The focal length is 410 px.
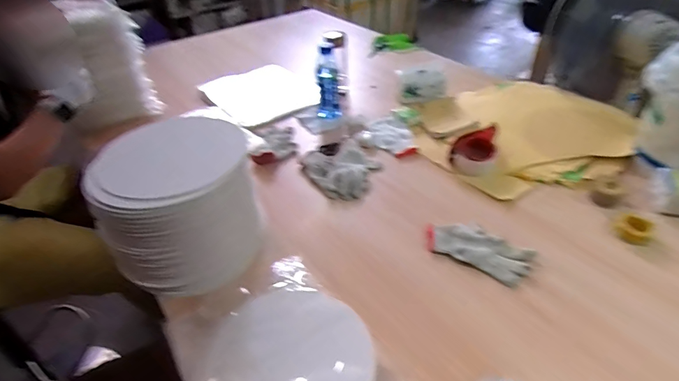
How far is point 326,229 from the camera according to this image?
31.54 inches

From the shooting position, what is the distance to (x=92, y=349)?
1506mm

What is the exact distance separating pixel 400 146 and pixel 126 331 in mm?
1241

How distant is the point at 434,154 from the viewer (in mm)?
1010

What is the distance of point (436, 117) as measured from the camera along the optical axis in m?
1.127

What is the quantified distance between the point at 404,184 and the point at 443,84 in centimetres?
47.2

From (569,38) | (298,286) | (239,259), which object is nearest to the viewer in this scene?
(298,286)

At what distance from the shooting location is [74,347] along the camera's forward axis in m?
1.495

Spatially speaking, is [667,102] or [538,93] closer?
[667,102]

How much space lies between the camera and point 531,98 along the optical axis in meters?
1.166

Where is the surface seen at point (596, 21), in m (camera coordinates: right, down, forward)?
(1.255, -0.825, 1.981)

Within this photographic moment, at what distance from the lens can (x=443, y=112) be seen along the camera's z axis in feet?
3.741

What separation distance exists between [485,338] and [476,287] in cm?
9.0

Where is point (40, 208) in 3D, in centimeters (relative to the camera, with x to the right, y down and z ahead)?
(-77.0, 4.8, 104.4)

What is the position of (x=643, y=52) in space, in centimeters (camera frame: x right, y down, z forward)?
(77.2, -35.0, 102.8)

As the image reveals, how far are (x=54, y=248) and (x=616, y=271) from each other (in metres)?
1.195

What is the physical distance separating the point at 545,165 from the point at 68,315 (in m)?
1.555

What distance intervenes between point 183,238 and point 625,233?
31.07 inches

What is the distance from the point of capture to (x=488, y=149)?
0.943m

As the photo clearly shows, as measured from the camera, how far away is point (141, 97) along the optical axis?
1.216 metres

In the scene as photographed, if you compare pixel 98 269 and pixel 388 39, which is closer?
pixel 98 269

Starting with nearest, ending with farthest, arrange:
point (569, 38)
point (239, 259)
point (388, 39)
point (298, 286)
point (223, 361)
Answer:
1. point (223, 361)
2. point (298, 286)
3. point (239, 259)
4. point (388, 39)
5. point (569, 38)

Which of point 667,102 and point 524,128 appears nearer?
point 667,102
